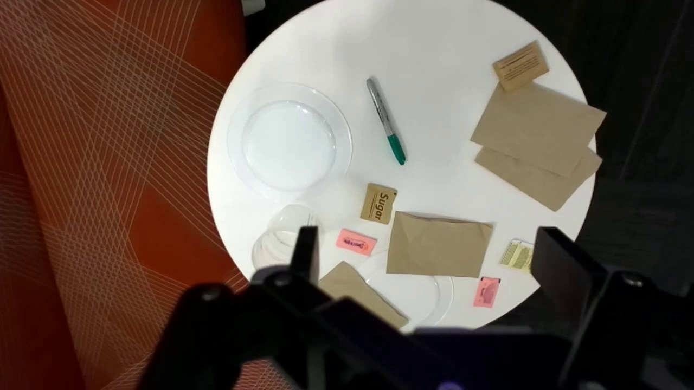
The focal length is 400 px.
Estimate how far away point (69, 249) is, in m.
0.994
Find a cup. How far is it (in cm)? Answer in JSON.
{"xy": [278, 244], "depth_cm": 67.1}
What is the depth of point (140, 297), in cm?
104.6
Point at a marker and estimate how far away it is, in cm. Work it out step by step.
Location: (385, 119)
Endpoints: (368, 79), (403, 164)
Apparent span = sqrt((403 - 368)^2 + (164 - 79)^2) = 92 px
Real span: about 13.4 cm
Distance = focal length * real span / apparent span = 400 * 13.4 / 92 = 58.3 cm
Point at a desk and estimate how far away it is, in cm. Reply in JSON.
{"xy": [438, 65], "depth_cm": 55.2}
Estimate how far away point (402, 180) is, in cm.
62.0
